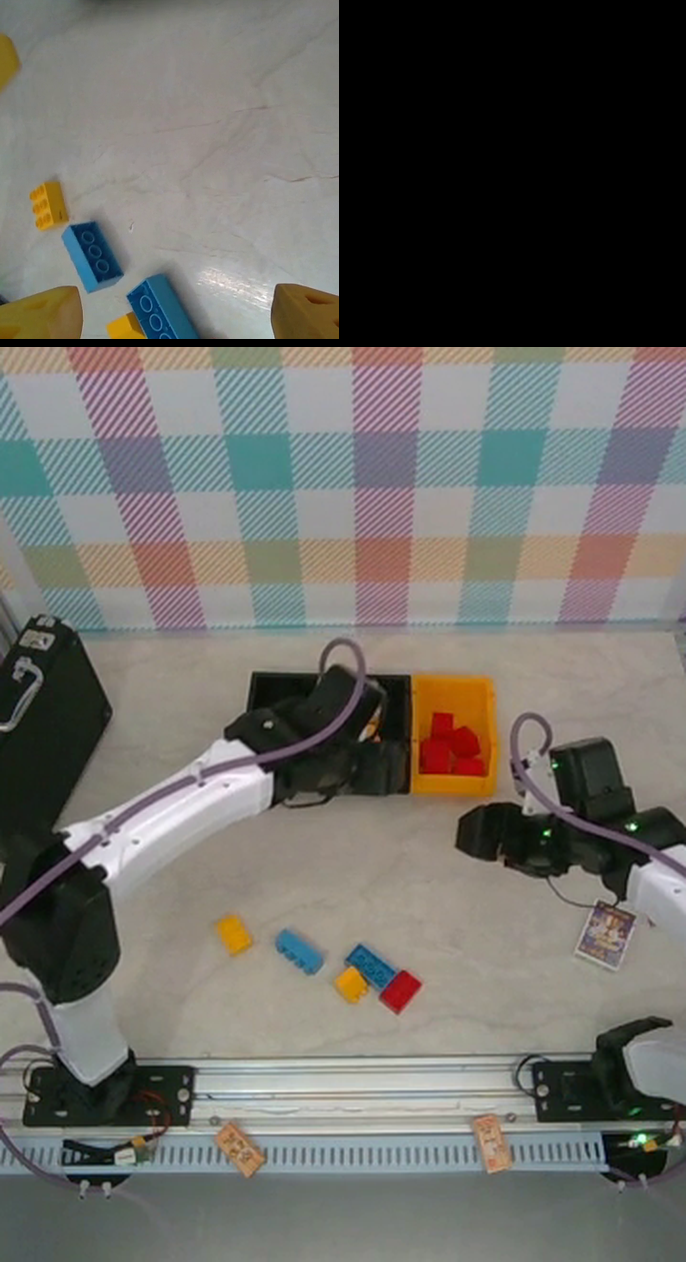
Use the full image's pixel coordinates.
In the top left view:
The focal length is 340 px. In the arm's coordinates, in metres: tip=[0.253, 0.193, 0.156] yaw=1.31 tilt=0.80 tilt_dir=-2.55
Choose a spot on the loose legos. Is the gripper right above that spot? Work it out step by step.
Loose legos: at (92, 255)
Going straight down, the gripper lands at: (319, 238)
Gap right in the picture ~ -0.198 m
Gap up in the picture ~ -0.030 m
Picture right, in the arm's axes = (cos(yaw), sin(yaw)) = (cos(1.31), sin(1.31)) = (0.258, 0.966)
Picture up, in the arm's axes = (-sin(yaw), cos(yaw)) = (-0.966, 0.258)
Move = gap right * picture right + gap up * picture up = -0.198 * (0.258, 0.966) + (-0.030) * (-0.966, 0.258) = (-0.022, -0.199) m
New position = tip + move = (0.253, 0.193) + (-0.022, -0.199) = (0.231, -0.006) m
Distance to move = sqrt((-0.022)**2 + (-0.199)**2) = 0.200 m
Lined up (within 0.02 m)? 0.200 >= 0.02, so no
